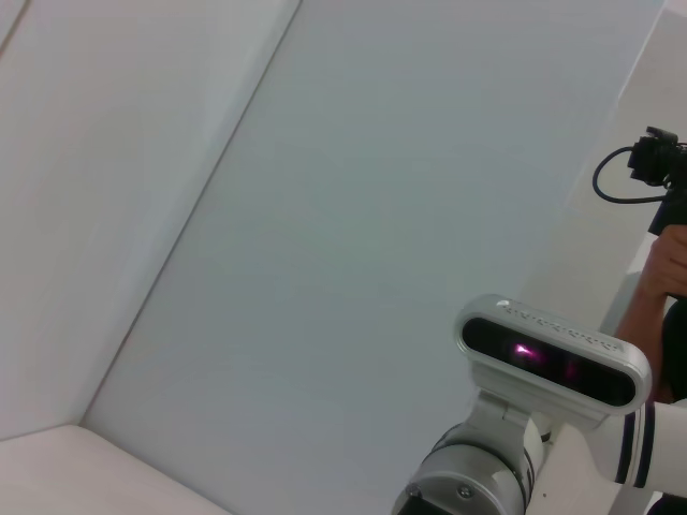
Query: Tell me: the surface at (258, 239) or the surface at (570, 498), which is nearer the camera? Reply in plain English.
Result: Between the surface at (258, 239) and the surface at (570, 498), the one closer to the camera is the surface at (258, 239).
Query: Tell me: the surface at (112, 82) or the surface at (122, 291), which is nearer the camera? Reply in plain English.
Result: Between the surface at (112, 82) and the surface at (122, 291), the one closer to the camera is the surface at (112, 82).
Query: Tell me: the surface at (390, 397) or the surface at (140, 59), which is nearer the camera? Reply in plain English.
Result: Between the surface at (390, 397) and the surface at (140, 59), the one closer to the camera is the surface at (140, 59).
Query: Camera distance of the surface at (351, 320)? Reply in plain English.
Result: From the viewpoint of this photo, the surface at (351, 320) is 73.2 cm away.
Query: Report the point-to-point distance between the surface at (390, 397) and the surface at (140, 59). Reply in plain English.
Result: A string stretched from the surface at (390, 397) to the surface at (140, 59) would measure 42.5 cm.
